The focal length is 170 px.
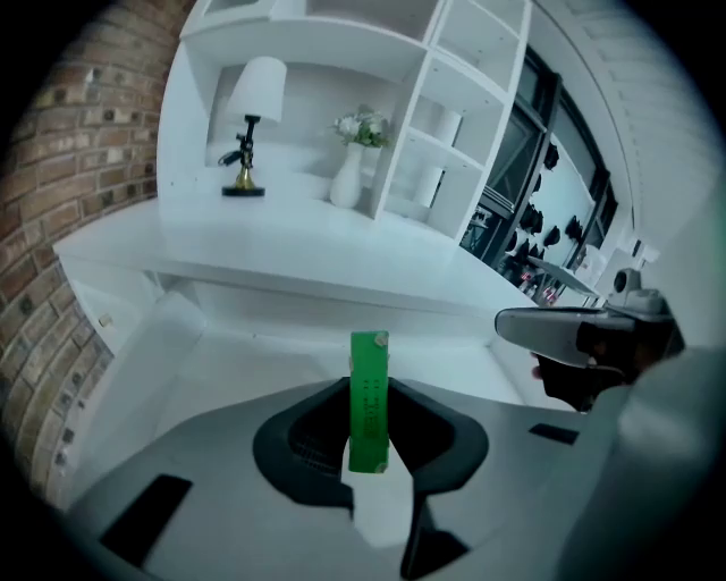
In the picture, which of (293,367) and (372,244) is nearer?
(293,367)

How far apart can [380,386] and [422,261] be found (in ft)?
0.641

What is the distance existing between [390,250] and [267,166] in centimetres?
66.2

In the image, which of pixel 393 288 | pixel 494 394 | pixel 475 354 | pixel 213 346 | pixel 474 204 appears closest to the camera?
pixel 393 288

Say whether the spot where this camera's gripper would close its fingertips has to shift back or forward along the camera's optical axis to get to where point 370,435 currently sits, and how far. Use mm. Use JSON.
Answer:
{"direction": "back", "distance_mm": 28}

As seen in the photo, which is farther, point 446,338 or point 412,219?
point 412,219

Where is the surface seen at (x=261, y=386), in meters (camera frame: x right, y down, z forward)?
(-0.119, 0.110, 0.167)

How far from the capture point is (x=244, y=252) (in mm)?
139

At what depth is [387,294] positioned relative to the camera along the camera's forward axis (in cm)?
14.2

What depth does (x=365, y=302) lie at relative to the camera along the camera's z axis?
0.142 m

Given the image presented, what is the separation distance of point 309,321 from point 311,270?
0.308 feet

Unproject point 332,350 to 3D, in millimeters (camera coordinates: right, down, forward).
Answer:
(-44, 83, 233)

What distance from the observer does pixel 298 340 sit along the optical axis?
0.758 feet

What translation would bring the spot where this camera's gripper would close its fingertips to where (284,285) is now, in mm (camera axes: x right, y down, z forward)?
(-70, -58, 15)

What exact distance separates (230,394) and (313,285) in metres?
0.165

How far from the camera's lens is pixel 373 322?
22.3cm

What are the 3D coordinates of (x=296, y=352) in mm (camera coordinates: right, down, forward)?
(-91, 82, 217)

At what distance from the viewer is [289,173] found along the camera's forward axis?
1.800 ft

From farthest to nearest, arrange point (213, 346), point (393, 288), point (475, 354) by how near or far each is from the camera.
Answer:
point (475, 354)
point (213, 346)
point (393, 288)

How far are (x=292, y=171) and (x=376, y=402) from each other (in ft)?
2.520

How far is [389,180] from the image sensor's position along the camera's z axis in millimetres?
387

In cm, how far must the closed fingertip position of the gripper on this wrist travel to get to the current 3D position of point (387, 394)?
2.2

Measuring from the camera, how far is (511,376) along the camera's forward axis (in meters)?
0.253

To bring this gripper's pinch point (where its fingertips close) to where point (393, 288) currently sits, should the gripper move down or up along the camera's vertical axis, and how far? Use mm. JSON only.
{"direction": "up", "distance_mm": 56}

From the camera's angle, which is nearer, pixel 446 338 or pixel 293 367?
pixel 293 367

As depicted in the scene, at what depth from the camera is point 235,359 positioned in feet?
0.597

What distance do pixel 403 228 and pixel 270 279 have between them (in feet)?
1.303
